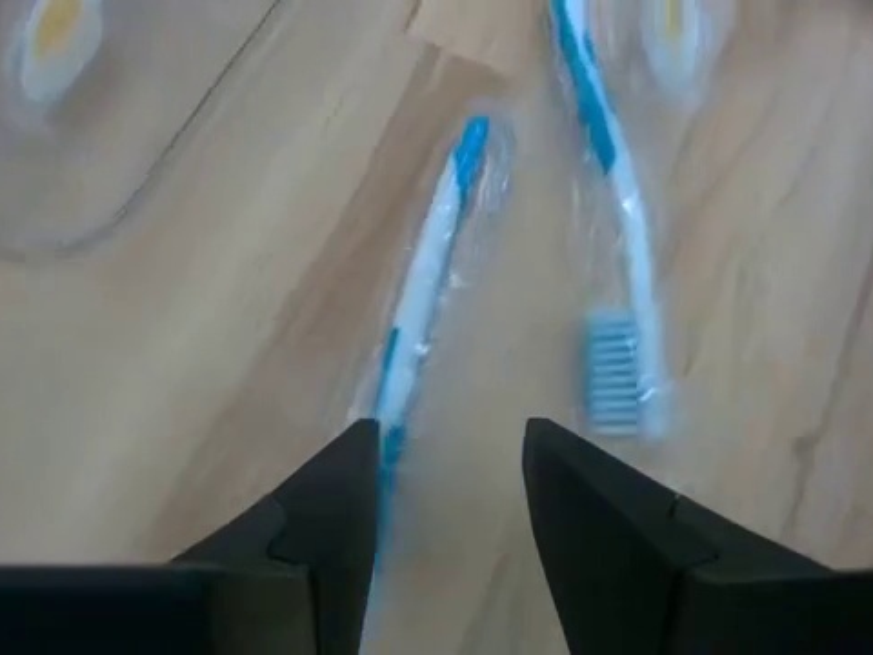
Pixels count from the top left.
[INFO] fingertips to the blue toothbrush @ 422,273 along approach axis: 45 mm
